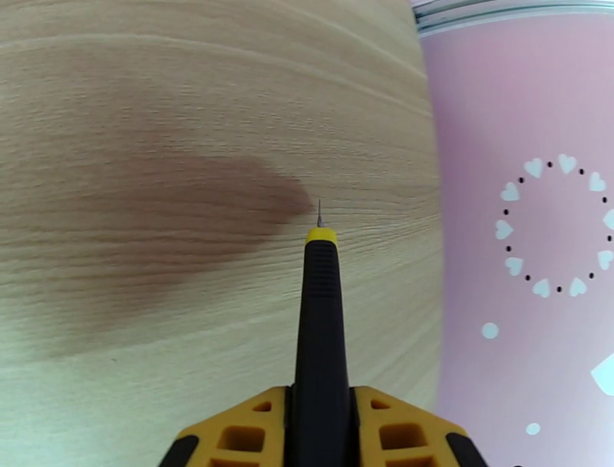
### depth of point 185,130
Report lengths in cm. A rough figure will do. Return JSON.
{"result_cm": 12}

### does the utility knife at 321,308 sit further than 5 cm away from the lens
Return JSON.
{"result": true}

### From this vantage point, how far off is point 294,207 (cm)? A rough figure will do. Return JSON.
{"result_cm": 17}

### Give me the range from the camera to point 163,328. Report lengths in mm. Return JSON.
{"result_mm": 118}

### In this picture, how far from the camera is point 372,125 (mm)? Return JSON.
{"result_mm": 225}

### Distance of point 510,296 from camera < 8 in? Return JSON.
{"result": false}

